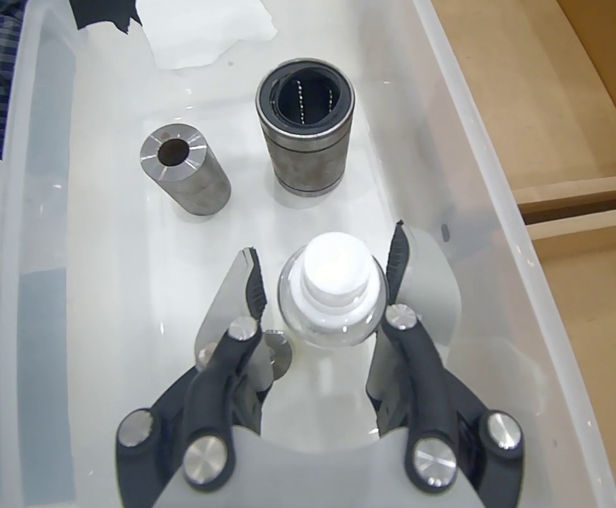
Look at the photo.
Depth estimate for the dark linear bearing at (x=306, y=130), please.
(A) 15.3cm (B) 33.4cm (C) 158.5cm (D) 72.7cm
A

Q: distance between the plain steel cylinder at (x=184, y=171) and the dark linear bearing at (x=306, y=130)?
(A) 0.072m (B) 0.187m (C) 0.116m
A

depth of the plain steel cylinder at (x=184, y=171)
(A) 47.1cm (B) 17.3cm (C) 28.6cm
B

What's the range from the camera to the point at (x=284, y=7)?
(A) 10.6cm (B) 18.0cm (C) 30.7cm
B

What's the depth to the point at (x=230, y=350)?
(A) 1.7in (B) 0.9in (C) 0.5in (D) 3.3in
D

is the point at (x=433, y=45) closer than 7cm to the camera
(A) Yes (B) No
B

